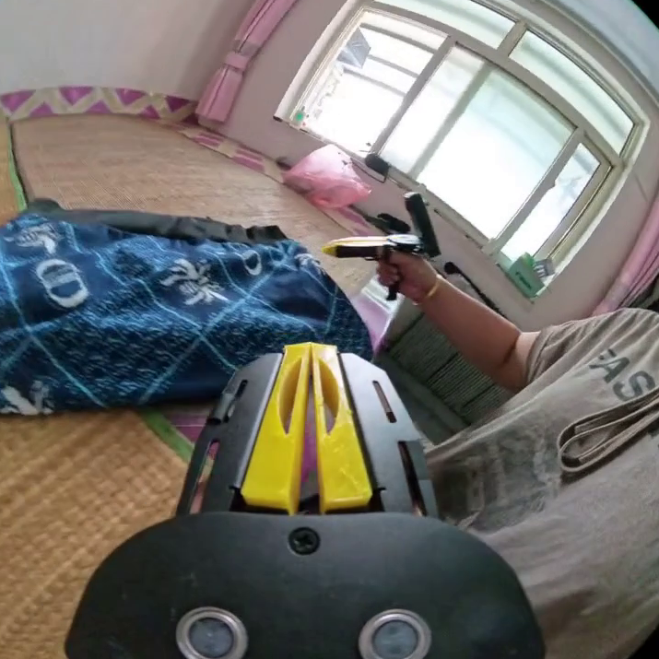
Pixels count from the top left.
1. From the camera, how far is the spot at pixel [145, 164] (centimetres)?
about 68.0 centimetres
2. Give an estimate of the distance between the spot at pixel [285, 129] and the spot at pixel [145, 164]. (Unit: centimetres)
about 145.6 centimetres
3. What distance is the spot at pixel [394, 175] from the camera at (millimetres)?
about 1688 millimetres
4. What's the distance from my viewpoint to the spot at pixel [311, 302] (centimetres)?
about 42.4 centimetres
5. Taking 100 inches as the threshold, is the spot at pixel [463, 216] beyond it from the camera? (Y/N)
N
